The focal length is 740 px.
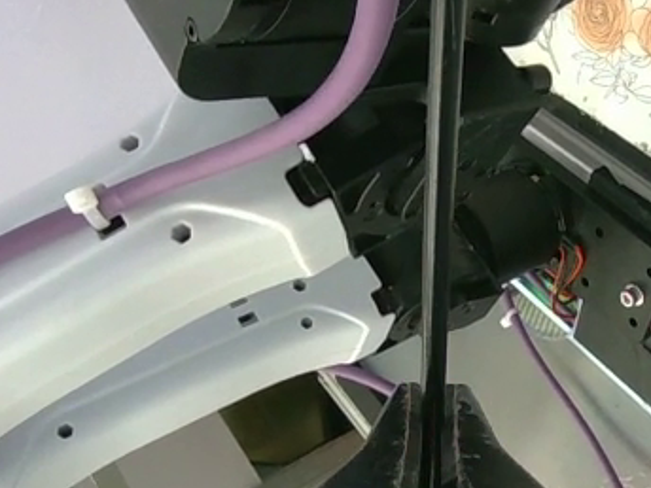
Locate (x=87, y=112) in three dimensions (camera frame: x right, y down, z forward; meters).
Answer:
(-0.181, -0.100, 0.617)

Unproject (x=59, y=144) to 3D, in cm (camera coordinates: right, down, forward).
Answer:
(-20.4, -7.6, 61.9)

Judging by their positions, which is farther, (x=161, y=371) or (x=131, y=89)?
(x=131, y=89)

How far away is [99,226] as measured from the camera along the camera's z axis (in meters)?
0.216

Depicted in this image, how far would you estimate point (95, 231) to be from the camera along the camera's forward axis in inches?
8.58

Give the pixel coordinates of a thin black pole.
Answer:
(445,129)

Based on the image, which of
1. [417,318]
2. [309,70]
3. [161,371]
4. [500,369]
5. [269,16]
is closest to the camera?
[269,16]

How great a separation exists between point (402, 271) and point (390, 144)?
0.493 feet

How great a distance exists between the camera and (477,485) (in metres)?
0.087

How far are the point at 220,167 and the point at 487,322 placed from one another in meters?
0.405

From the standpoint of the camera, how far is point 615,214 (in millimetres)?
395

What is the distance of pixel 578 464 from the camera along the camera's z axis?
0.530 m

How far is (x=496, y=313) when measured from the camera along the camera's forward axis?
0.556 metres

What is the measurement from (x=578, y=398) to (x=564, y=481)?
0.321ft

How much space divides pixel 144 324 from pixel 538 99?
0.136 meters

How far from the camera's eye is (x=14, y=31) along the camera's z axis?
0.555 m

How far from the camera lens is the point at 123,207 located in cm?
21.7

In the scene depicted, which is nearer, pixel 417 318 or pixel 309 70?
pixel 309 70
